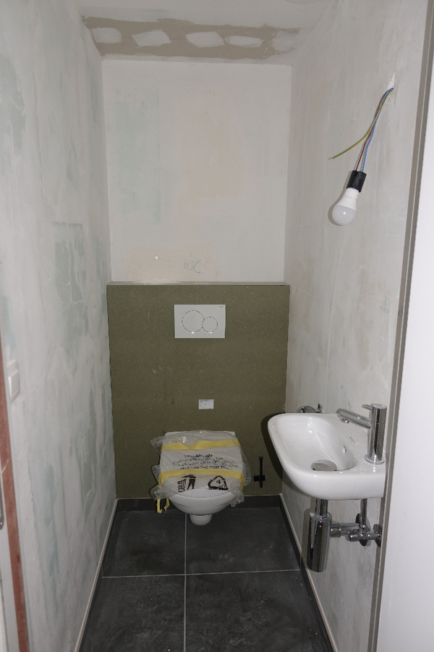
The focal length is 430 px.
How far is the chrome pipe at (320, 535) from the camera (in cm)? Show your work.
Opposite edges: (322, 499), (315, 572)
True span ≈ 19.9 cm
Span in pixels = sqrt((322 - 315)^2 + (572 - 499)^2) = 73 px
Depth = focal length * true span / span in pixels = 430 * 19.9 / 73 = 117.2 cm
